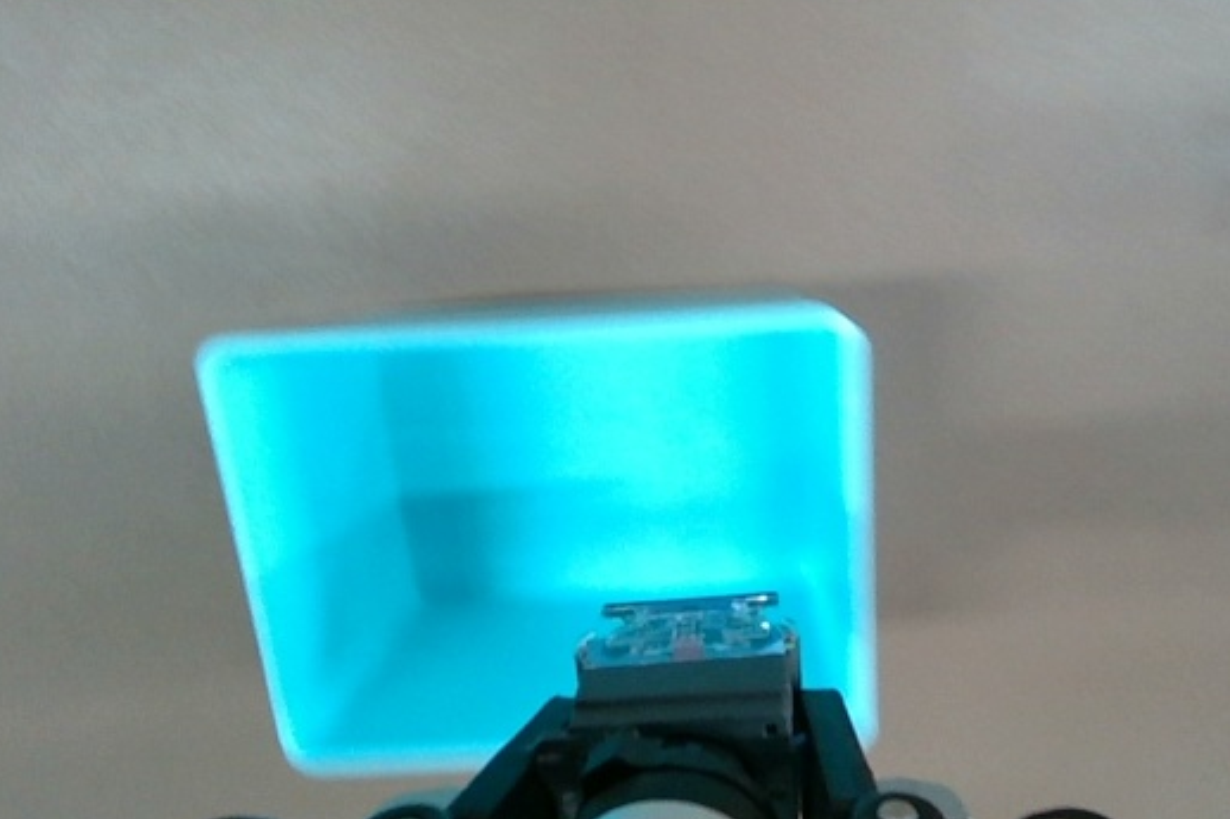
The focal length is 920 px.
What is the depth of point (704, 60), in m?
0.25
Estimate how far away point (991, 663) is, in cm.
29.8
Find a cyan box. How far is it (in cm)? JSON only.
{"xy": [454, 483], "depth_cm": 28.0}
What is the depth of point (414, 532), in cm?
28.4
